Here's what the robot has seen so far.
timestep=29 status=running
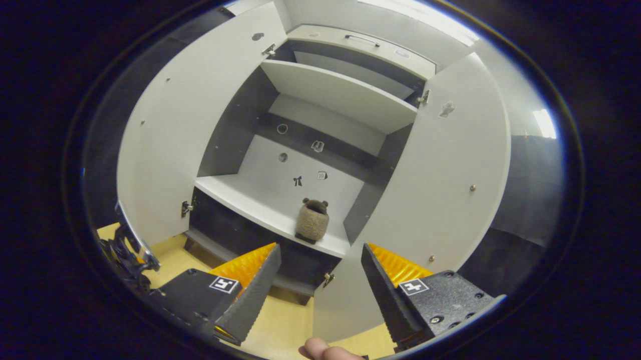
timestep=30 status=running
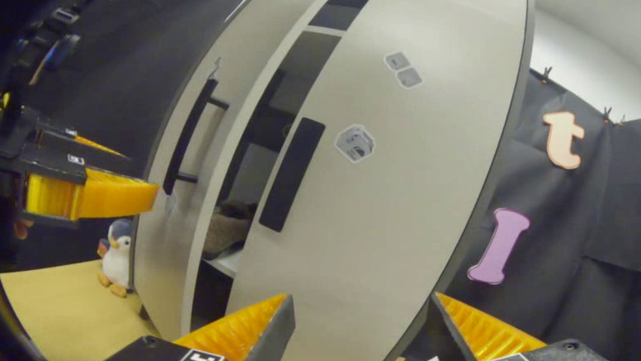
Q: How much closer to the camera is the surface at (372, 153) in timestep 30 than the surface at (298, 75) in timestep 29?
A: 0.068m
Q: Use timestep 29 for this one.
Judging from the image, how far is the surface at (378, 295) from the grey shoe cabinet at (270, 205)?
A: roughly 0.445m
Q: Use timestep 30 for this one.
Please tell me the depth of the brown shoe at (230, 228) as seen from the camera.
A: roughly 0.397m
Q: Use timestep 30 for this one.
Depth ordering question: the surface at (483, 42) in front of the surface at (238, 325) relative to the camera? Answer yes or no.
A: no
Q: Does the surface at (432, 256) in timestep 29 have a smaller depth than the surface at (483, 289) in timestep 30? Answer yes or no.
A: yes
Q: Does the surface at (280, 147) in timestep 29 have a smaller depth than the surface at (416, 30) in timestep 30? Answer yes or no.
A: no
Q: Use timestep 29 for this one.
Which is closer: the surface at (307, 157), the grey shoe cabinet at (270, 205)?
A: the grey shoe cabinet at (270, 205)
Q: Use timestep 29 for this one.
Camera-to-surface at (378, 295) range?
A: roughly 0.079m
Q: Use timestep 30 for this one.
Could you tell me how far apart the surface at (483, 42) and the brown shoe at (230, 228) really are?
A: roughly 0.502m
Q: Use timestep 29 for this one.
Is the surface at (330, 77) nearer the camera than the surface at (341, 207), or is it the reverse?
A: the surface at (330, 77)
